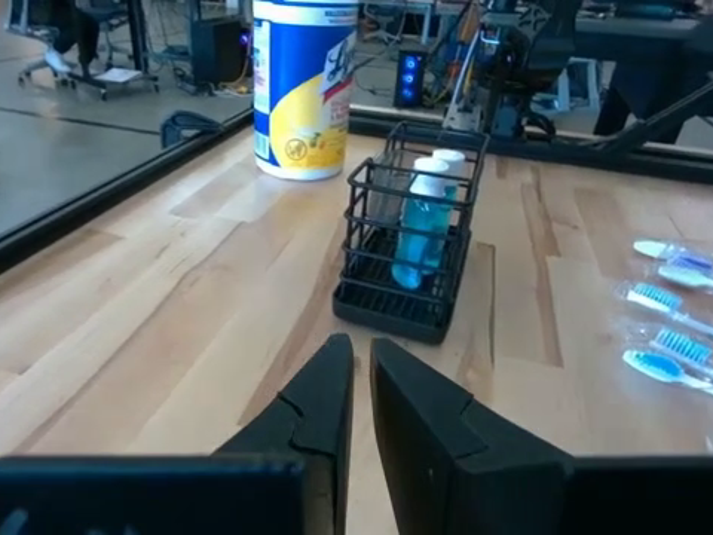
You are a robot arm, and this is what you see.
Let me know the depth of point <253, 376>. Tell me briefly.
11.4 in from the camera.
Find the depth of point <323, 390>. Answer in a sentence.
I'd estimate 3.0 in.
Taking depth into account, what's the distance between point <450, 369> and point <372, 471>? Answer in a sentence.
They're about 3.7 in apart.
